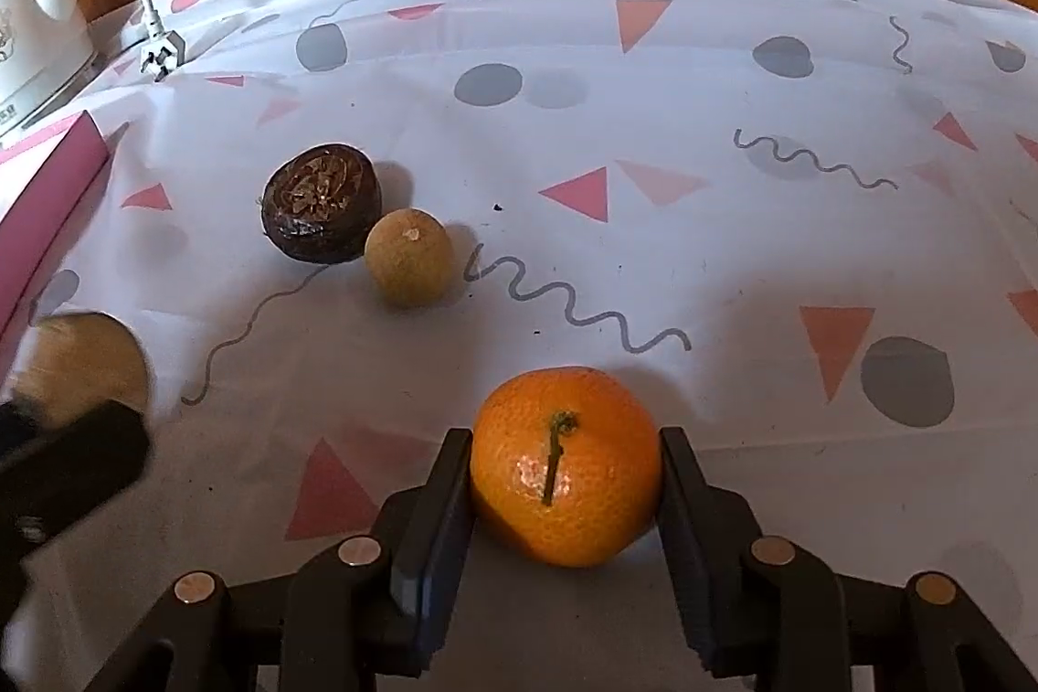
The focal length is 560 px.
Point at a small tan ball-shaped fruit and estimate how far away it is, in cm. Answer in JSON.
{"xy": [410, 252], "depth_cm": 14.5}
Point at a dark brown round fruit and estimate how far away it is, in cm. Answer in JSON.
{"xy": [324, 198], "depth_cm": 16.1}
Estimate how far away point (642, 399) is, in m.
0.133
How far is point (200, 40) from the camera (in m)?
0.329
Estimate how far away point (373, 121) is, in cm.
22.1
